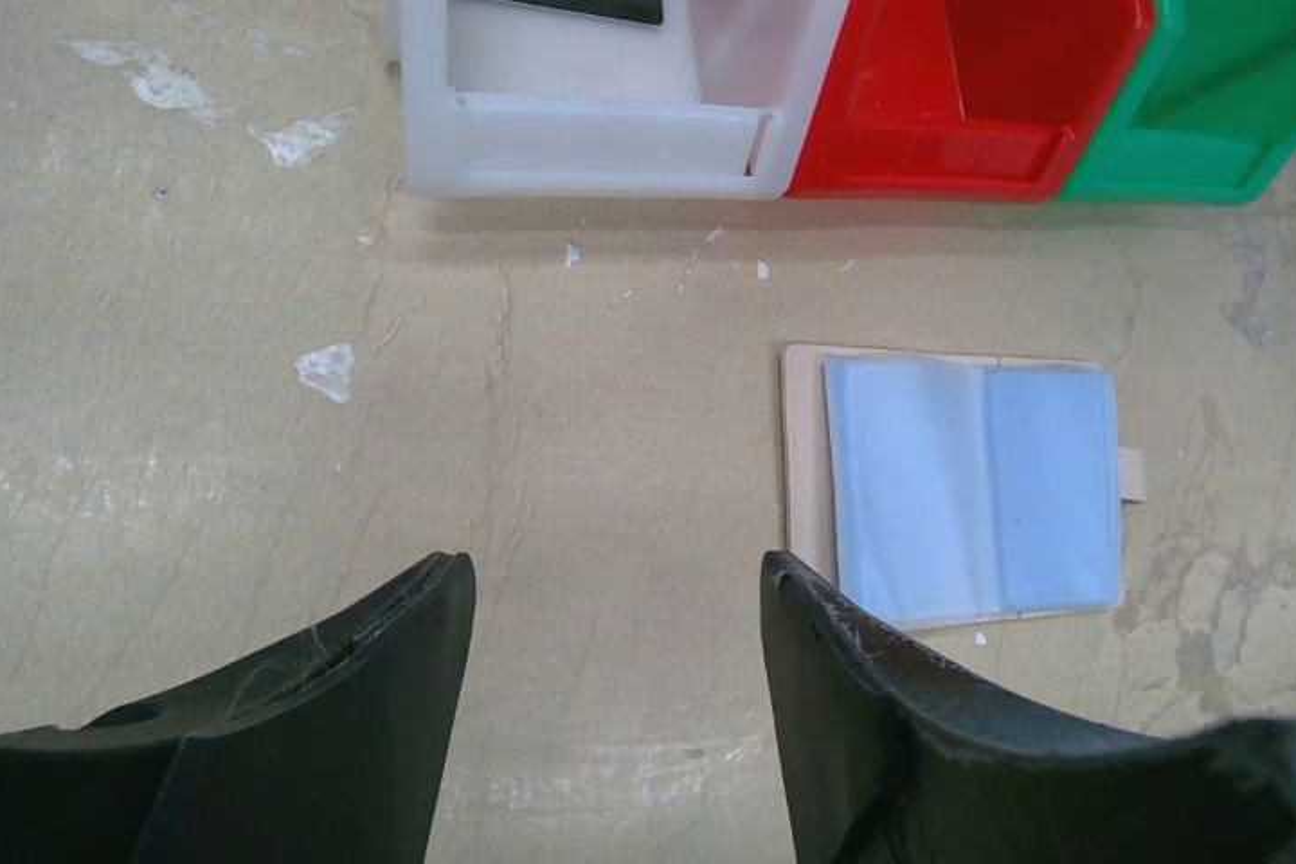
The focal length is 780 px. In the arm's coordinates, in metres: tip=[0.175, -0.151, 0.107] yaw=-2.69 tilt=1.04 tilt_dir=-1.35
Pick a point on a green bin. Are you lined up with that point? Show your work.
Green bin: pixel (1244, 71)
Where the gripper would land, going straight down: (514, 568)
Gap right in the picture ≈ 0.272 m
Gap up in the picture ≈ 0.197 m
Picture right, in the arm's axes = (cos(yaw), sin(yaw)) = (cos(-2.69), sin(-2.69)) = (-0.900, -0.436)
Picture up, in the arm's axes = (-sin(yaw), cos(yaw)) = (0.436, -0.900)
Move = gap right · picture right + gap up · picture up = 0.272 · (-0.900, -0.436) + 0.197 · (0.436, -0.900) = (-0.159, -0.296) m
Goal = tip + move = (0.175, -0.151) + (-0.159, -0.296) = (0.016, -0.447) m
Distance to move = √((-0.159)² + (-0.296)²) = 0.336 m
Lined up (within 0.02 m)? 0.336 ≥ 0.02, so no
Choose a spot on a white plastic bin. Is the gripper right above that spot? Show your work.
White plastic bin: pixel (566, 103)
Where the gripper would land, going straight down: (514, 568)
Gap right in the picture ≈ -0.001 m
Gap up in the picture ≈ 0.125 m
Picture right, in the arm's axes = (cos(yaw), sin(yaw)) = (cos(-2.69), sin(-2.69)) = (-0.900, -0.436)
Picture up, in the arm's axes = (-sin(yaw), cos(yaw)) = (0.436, -0.900)
Move = gap right · picture right + gap up · picture up = -0.001 · (-0.900, -0.436) + 0.125 · (0.436, -0.900) = (0.055, -0.112) m
Goal = tip + move = (0.175, -0.151) + (0.055, -0.112) = (0.230, -0.263) m
Distance to move = √(0.055² + (-0.112)²) = 0.125 m
Lined up (within 0.02 m)? 0.125 ≥ 0.02, so no
